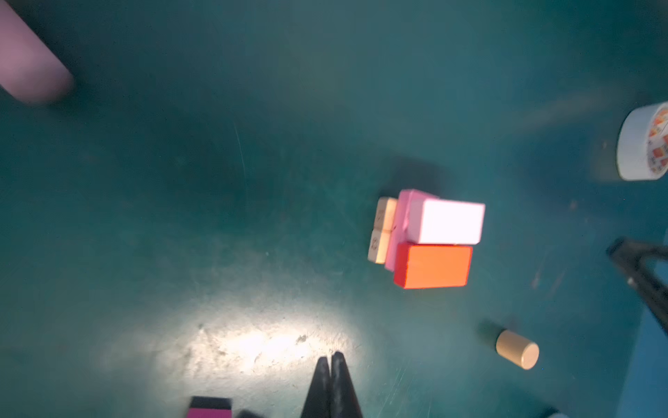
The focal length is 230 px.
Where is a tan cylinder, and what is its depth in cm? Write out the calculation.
Position in the image: (516, 349)
Edges: (511, 361), (523, 337)
Span in pixels = √((523 - 511)² + (361 - 337)²) = 27 px
Real span ≈ 2.9 cm
Depth = focal length · real span / span in pixels = 230 · 2.9 / 27 = 24.7 cm
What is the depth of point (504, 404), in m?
0.304
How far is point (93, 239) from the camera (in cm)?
13.7
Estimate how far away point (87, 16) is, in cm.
12.5
